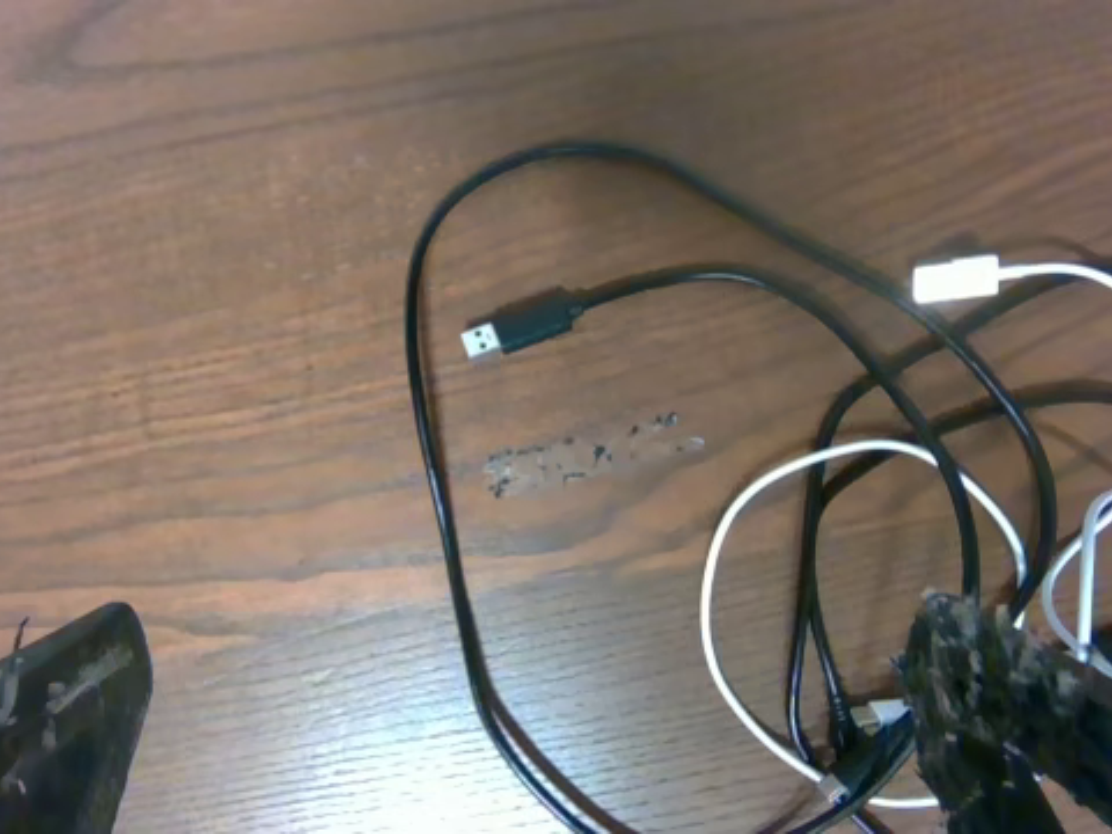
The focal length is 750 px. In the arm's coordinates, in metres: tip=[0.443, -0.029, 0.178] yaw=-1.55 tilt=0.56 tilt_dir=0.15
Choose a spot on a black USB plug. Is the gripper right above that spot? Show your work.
Black USB plug: at (536, 320)
Spot straight below the gripper: (556, 571)
Error right in the image ≈ -0.007 m
Error up in the image ≈ 0.093 m
Image right, in the arm's axes = (cos(yaw), sin(yaw)) = (cos(-1.55), sin(-1.55)) = (0.021, -1.000)
Image up, in the arm's axes = (-sin(yaw), cos(yaw)) = (1.000, 0.021)
Move = error right × image right + error up × image up = -0.007 × (0.021, -1.000) + 0.093 × (1.000, 0.021) = (0.093, 0.009) m
Goal = tip + move = (0.443, -0.029) + (0.093, 0.009) = (0.536, -0.020) m
Length of the move = √(0.093² + 0.009²) = 0.093 m
Lined up (within 0.02 m)? 0.093 ≥ 0.02, so no
